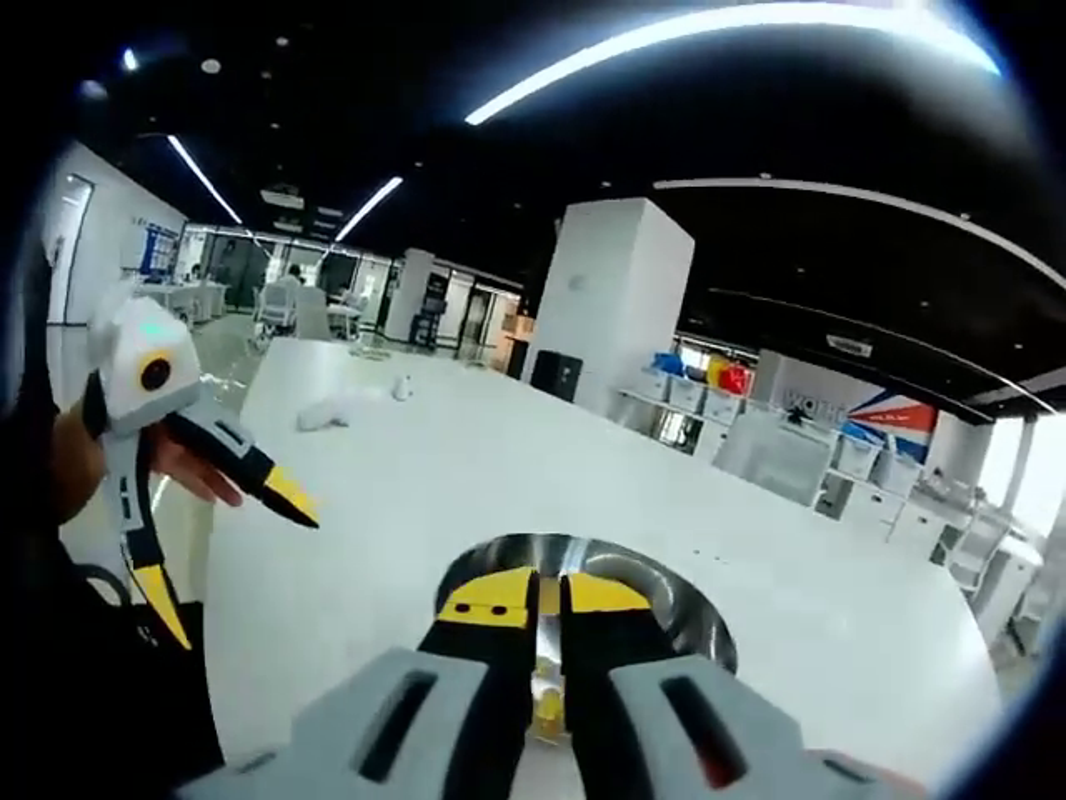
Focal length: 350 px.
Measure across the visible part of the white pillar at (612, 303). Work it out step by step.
Real span ~ 140.4 cm
Edge pixels: (545, 286), (677, 320)
Span in the image = sqrt((677 - 545)**2 + (320 - 286)**2) = 136 px
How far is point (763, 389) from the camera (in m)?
7.09
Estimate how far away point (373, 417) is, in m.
0.69
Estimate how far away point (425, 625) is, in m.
0.24
